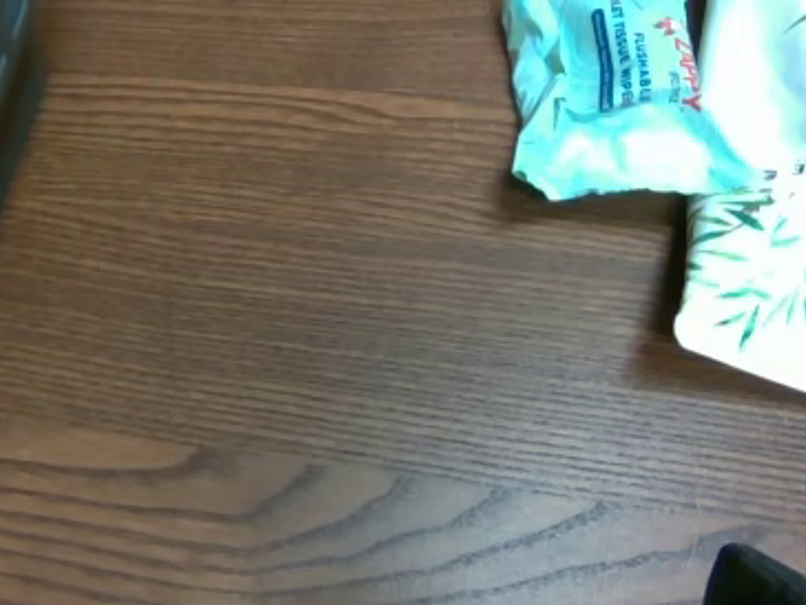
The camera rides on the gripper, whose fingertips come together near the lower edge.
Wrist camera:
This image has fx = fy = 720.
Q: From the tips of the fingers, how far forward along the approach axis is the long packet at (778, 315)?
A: Approx. 13.4 cm.
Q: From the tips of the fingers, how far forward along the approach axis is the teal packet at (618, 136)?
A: Approx. 18.3 cm.
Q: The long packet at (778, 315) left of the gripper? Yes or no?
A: no
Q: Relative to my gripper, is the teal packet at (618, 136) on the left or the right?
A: The answer is right.
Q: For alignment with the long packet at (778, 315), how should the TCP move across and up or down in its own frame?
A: Move 14.6 cm right and 2.3 cm down.
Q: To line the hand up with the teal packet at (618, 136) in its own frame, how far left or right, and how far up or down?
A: It's 10.6 cm right and 2.3 cm up.
